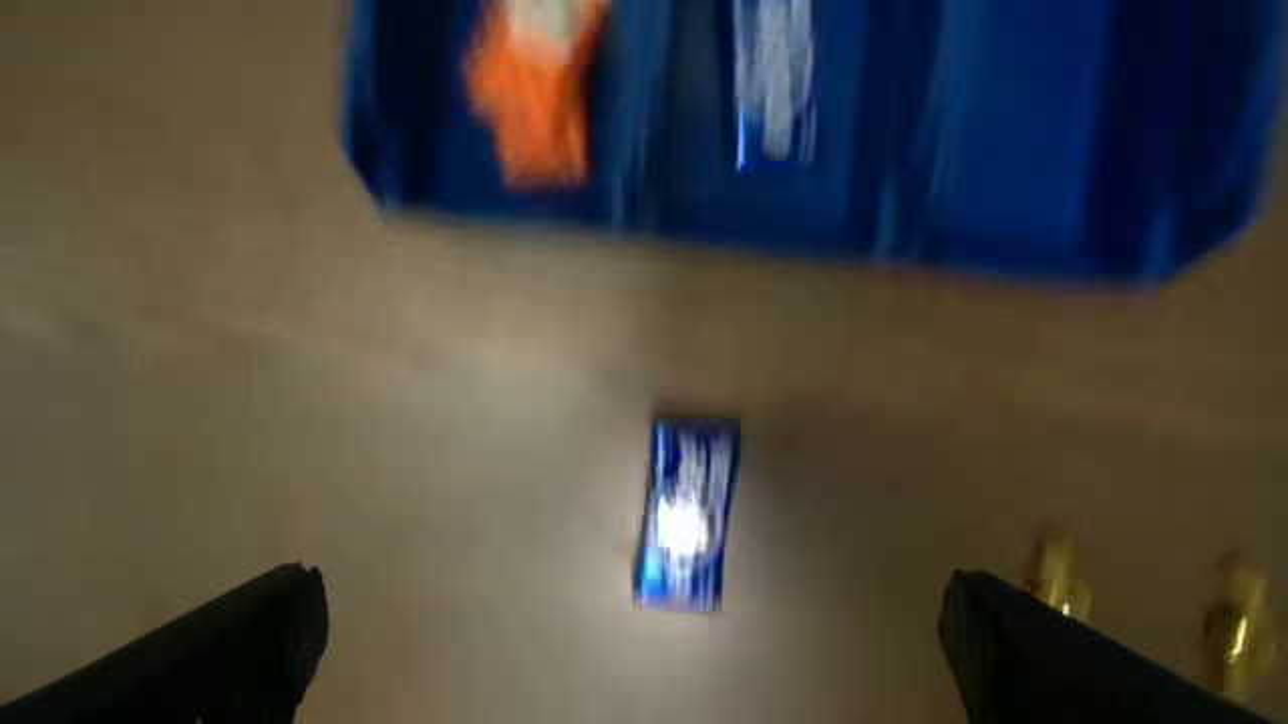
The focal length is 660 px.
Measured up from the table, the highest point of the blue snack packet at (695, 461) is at 0.026 metres.
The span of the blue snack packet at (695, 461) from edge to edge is 0.033 metres.
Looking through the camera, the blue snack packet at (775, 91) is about 0.258 metres away.
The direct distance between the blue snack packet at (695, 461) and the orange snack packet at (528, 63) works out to 0.166 metres.
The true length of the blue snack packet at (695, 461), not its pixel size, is 0.081 metres.
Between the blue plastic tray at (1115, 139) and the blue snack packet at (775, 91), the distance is 0.141 metres.
